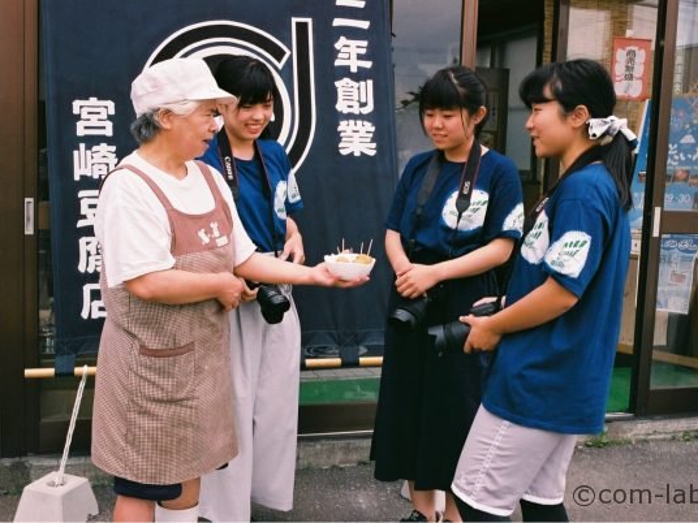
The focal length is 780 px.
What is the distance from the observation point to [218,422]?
273 cm

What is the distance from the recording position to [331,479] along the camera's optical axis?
434 centimetres

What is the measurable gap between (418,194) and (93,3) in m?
1.82

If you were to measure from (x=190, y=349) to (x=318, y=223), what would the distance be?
1.62 metres

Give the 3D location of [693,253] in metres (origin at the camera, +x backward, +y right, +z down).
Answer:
(-5.34, 2.35, -0.06)

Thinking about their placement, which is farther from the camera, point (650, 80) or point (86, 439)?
point (650, 80)

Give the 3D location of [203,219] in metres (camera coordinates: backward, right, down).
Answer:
(-2.60, -0.48, -0.14)

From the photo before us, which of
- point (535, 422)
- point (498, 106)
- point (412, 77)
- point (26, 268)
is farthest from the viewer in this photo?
point (498, 106)

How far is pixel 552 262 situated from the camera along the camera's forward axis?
7.83 ft

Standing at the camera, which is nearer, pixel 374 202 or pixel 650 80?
pixel 374 202

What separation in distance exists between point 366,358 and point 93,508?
1502 millimetres

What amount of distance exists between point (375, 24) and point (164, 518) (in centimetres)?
263

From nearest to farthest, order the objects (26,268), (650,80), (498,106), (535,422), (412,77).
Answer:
(535,422)
(26,268)
(412,77)
(650,80)
(498,106)

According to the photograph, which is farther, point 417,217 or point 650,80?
point 650,80

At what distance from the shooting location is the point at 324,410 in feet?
15.0

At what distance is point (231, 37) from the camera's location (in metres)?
3.89

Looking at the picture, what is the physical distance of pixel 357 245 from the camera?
13.5ft

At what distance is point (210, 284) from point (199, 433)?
0.52m

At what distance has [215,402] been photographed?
270cm

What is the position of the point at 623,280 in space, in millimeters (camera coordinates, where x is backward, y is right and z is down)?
(-2514, 881, 61)

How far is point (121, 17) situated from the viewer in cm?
375

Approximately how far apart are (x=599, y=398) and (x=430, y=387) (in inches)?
40.0

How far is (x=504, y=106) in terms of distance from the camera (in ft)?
22.1
